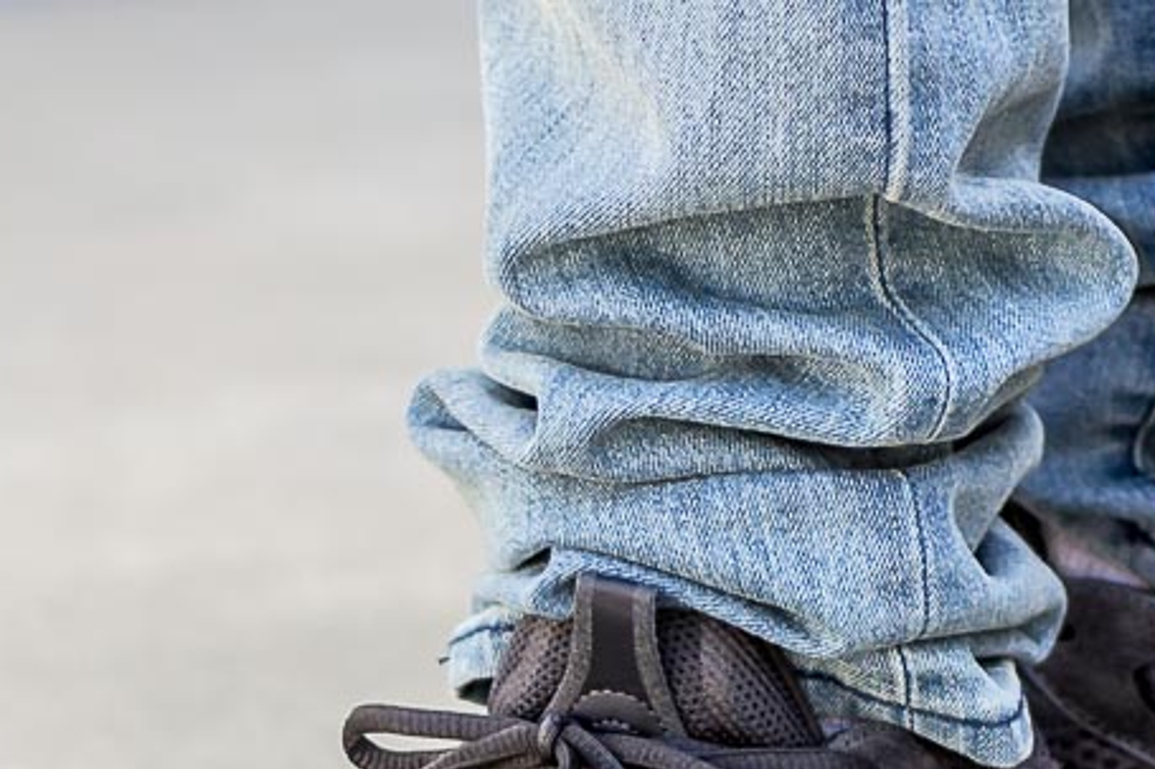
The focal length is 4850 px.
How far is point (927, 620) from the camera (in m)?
1.04
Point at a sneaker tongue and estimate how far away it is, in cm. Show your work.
Pixel: (656, 668)
Edge pixels: (511, 640), (805, 699)
Size in the image = √((805 − 511)² + (699 − 640)²) = 300 px
True size ≈ 6.5 cm
Depth = focal length × true size ÷ size in the image = 4850 × 6.5 ÷ 300 = 105.1 cm
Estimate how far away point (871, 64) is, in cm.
99.7
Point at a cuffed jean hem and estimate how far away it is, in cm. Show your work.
Pixel: (821, 691)
Edge pixels: (450, 645), (1029, 729)
Size in the image = √((1029 − 450)² + (729 − 645)²) = 585 px
True size ≈ 12.8 cm
Depth = focal length × true size ÷ size in the image = 4850 × 12.8 ÷ 585 = 106.1 cm
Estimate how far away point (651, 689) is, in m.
1.04
